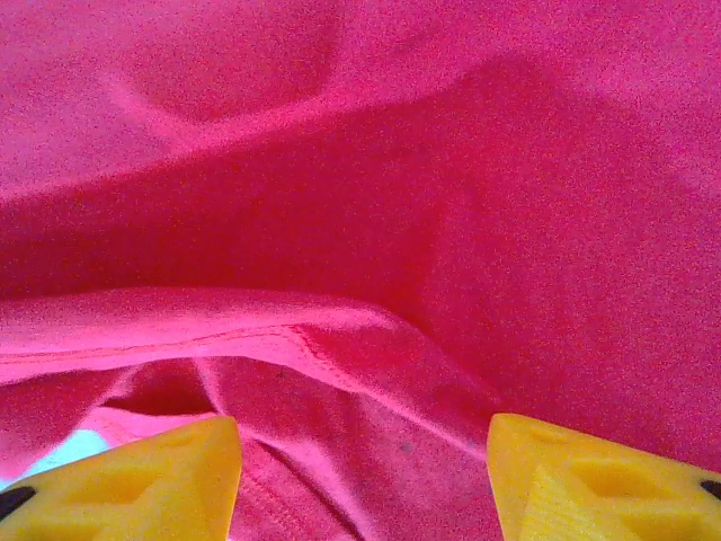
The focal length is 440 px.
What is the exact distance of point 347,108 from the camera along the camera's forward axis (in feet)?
0.510

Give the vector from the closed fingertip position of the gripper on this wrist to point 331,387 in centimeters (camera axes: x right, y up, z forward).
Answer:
(-1.0, -0.8, 7.2)

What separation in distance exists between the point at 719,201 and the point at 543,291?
0.171ft

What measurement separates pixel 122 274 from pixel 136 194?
0.033 m

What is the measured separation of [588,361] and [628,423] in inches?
0.84

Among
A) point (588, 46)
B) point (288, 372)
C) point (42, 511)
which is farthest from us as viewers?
point (288, 372)

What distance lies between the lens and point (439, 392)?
14.0cm

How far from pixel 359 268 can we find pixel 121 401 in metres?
0.102

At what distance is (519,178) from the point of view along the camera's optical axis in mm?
139

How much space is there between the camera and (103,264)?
0.182 m

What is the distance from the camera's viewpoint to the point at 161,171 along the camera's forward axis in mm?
179

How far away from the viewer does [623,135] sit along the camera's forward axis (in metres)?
0.129

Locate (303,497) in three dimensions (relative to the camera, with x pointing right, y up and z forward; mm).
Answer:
(-20, -87, 170)

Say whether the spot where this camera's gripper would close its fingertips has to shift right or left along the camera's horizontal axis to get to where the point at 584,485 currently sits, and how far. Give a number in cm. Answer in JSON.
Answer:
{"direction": "right", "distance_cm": 3.2}

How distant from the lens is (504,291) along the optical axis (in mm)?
142

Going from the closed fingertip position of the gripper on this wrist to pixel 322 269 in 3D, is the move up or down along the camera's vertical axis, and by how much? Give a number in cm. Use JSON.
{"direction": "up", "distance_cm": 3.6}

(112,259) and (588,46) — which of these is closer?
(588,46)

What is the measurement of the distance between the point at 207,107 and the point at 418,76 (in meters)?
0.082

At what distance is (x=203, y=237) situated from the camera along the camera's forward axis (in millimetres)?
175

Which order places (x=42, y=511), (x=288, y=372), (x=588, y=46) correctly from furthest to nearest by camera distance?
(x=288, y=372), (x=588, y=46), (x=42, y=511)

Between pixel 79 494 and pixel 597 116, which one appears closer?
pixel 79 494

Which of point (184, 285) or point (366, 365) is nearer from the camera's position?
point (366, 365)

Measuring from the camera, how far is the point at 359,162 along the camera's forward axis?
0.156 meters

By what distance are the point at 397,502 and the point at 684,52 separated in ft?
0.550

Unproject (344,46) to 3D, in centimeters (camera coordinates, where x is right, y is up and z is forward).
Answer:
(-0.4, 7.7, 15.1)

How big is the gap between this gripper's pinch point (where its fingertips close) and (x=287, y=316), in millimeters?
51

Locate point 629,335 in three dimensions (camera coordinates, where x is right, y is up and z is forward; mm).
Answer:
(82, -19, 131)
